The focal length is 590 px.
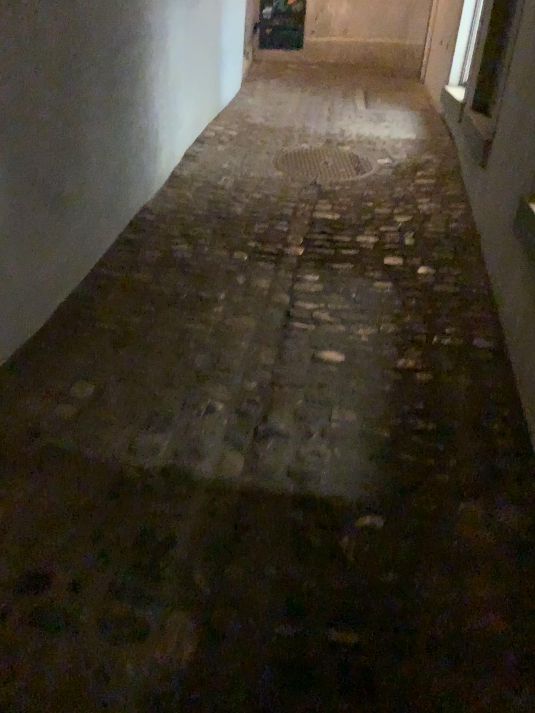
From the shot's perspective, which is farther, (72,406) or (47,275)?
(47,275)

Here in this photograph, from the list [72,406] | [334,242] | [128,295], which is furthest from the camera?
[334,242]

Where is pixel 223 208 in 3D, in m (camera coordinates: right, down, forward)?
(-0.24, -0.76, 3.22)

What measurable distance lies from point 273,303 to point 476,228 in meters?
1.23

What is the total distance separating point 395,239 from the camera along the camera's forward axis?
2.96 meters

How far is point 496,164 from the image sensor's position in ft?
8.82

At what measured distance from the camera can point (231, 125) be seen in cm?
486

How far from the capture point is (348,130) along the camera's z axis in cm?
491

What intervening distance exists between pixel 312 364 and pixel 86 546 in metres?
0.96

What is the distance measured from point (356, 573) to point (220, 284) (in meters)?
1.44

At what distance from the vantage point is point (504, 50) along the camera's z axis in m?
2.81

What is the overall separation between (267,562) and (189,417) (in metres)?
0.56

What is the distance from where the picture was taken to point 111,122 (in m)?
2.60

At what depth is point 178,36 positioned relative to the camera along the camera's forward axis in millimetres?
3707

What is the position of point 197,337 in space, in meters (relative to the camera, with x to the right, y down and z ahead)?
(-0.25, -0.04, 2.14)

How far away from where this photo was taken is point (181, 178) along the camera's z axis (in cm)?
360

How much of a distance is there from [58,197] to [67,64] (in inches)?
19.2

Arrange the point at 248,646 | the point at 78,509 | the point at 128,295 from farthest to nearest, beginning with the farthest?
1. the point at 128,295
2. the point at 78,509
3. the point at 248,646

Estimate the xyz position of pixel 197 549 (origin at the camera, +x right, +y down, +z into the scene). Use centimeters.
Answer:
(-16, 47, 139)

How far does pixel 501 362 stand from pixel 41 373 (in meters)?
1.54

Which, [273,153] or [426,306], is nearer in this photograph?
[426,306]

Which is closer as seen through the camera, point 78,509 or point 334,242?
point 78,509

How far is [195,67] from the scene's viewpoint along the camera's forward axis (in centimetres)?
420
